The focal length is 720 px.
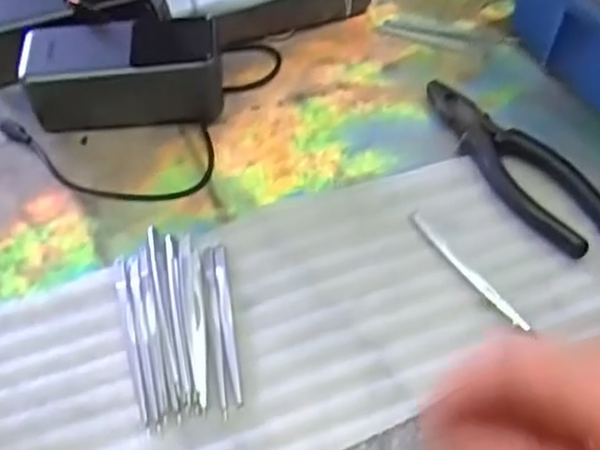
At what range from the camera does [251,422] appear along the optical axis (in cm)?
38.3

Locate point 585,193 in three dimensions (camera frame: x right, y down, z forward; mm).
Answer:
(181, -20, 458)

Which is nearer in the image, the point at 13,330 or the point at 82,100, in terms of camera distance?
the point at 13,330

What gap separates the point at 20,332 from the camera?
0.412 meters

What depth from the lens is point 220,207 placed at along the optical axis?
18.13 inches

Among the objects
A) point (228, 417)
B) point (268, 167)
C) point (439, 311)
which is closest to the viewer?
point (228, 417)

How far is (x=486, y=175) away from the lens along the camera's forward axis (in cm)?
47.2

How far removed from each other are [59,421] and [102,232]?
0.122 metres

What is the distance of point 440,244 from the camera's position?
445 mm

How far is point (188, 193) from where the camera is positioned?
471 mm

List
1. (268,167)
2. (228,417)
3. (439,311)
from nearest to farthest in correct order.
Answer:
(228,417)
(439,311)
(268,167)

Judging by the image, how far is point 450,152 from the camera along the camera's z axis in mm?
489

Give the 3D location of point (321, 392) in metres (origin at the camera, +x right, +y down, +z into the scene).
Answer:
(0.012, 0.092, 0.394)

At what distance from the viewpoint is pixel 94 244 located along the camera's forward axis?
1.464 feet

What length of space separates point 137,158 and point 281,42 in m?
0.154

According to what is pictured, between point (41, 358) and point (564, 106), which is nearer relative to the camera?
point (41, 358)

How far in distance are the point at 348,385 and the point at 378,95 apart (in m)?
0.226

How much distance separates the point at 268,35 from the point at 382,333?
0.270 metres

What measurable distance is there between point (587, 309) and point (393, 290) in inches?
4.54

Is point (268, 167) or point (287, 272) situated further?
point (268, 167)

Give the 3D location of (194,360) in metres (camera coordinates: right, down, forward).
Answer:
(-0.059, 0.076, 0.398)

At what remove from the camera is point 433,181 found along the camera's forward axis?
1.553ft

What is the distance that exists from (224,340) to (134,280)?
0.068 m
